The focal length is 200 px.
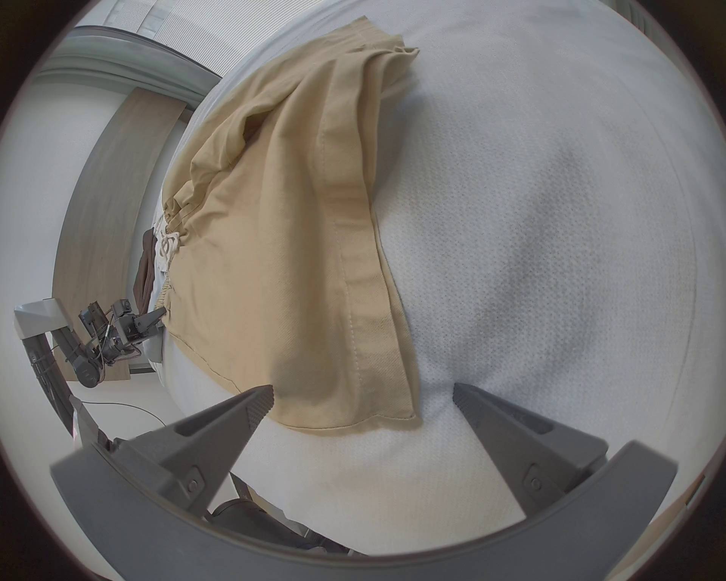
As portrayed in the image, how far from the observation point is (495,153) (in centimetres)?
6.5

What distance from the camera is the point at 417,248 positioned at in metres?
0.082

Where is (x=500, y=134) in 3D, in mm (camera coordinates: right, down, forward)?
(63, -72, 62)

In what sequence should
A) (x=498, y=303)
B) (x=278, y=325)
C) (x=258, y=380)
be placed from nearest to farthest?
1. (x=498, y=303)
2. (x=278, y=325)
3. (x=258, y=380)

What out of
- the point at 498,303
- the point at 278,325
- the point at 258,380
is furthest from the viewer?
the point at 258,380

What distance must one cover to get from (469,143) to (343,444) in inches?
6.69

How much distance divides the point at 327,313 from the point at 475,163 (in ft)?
0.326

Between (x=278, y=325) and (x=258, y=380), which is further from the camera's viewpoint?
(x=258, y=380)

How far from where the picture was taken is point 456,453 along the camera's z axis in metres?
0.067

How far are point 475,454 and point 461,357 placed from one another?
0.048m

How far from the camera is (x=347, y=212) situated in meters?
0.093

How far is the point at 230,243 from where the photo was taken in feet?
0.535

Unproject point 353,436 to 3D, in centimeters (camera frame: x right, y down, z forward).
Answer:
(-0.5, 7.9, 9.3)

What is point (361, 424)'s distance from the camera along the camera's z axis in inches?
3.57

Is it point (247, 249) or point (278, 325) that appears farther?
point (247, 249)

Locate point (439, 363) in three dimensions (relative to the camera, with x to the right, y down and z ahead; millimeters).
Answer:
(32, 30, 75)

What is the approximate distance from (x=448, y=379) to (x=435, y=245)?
0.056m

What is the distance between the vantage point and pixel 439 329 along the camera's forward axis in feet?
0.248

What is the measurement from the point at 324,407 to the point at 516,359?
97 millimetres

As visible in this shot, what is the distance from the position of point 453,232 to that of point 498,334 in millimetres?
44

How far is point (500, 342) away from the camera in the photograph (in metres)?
0.064

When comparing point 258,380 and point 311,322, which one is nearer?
point 311,322

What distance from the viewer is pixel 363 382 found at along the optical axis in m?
0.091
